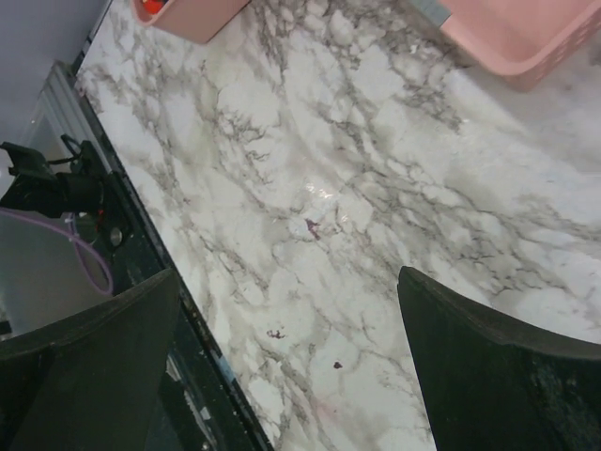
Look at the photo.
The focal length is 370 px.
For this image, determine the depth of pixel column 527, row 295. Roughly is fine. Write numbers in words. Twenty-nine centimetres
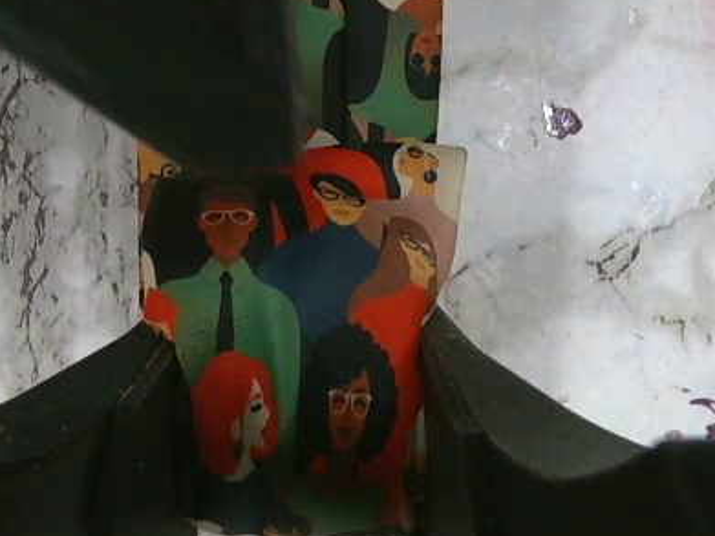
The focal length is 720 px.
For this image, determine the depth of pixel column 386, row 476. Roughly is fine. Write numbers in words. Eleven centimetres
